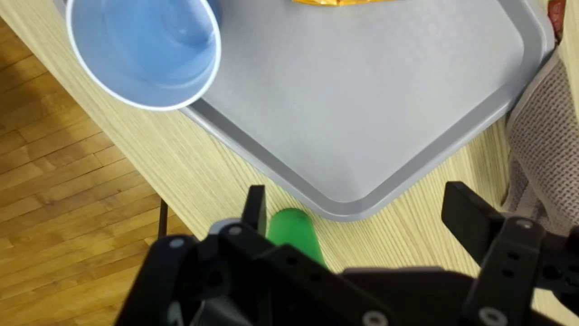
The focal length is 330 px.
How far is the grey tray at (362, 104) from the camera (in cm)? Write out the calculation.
Actual size ≈ 34.5 cm
Edges: (180, 110), (509, 110)
Apparent size = 509 - 180 = 329 px
Depth = focal length × actual size / apparent size = 330 × 34.5 / 329 = 34.6 cm
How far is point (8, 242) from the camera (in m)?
1.38
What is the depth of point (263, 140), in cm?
37.4
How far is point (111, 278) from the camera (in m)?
1.50
